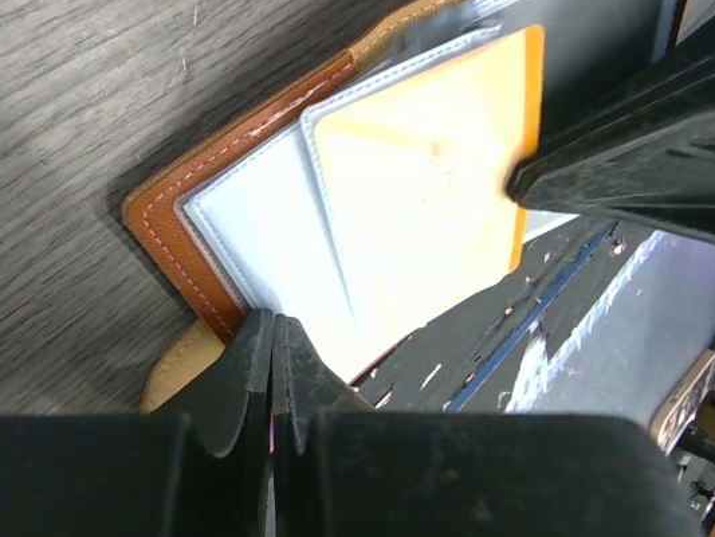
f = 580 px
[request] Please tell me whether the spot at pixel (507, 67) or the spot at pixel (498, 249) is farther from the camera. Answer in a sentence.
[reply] It's the spot at pixel (498, 249).
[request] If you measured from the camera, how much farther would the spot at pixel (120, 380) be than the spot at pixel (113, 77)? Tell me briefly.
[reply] Roughly 0.9 inches.
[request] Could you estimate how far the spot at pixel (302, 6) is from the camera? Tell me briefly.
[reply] About 5.2 inches from the camera.
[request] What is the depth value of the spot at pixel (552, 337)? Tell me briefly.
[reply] Depth: 12.6 inches.
